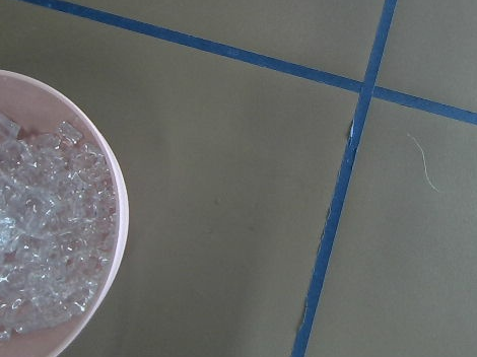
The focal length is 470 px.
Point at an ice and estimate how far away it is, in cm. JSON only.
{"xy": [41, 190], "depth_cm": 34.2}
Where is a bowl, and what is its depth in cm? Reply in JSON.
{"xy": [31, 103], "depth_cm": 33.3}
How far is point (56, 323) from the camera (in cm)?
32.8
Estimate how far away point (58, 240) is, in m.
0.34
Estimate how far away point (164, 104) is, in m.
0.40
